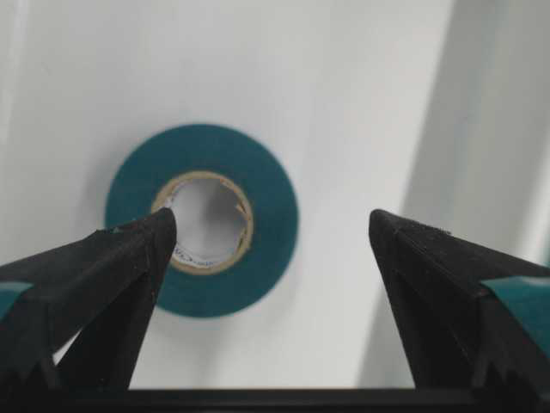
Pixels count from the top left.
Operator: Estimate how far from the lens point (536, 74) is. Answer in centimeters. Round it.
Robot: 18 centimeters.
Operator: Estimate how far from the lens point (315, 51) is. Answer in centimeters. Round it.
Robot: 21 centimeters.
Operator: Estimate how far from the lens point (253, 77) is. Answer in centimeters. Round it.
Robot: 21 centimeters.
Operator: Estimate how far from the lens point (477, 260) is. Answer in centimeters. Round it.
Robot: 11 centimeters.
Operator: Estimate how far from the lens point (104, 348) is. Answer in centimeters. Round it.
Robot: 13 centimeters.
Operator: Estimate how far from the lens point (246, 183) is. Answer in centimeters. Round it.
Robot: 19 centimeters.
